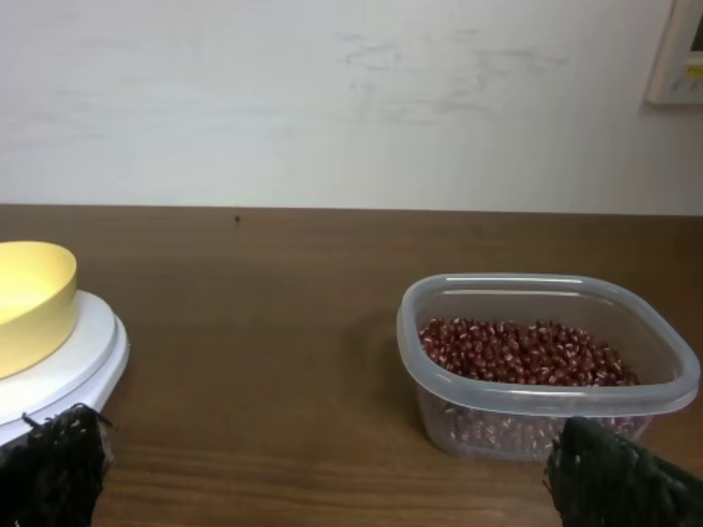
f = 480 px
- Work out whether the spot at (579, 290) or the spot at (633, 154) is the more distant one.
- the spot at (633, 154)
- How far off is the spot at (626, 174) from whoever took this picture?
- 60.6 cm
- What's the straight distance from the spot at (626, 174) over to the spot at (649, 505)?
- 63.2 cm
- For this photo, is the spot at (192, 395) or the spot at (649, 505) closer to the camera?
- the spot at (649, 505)
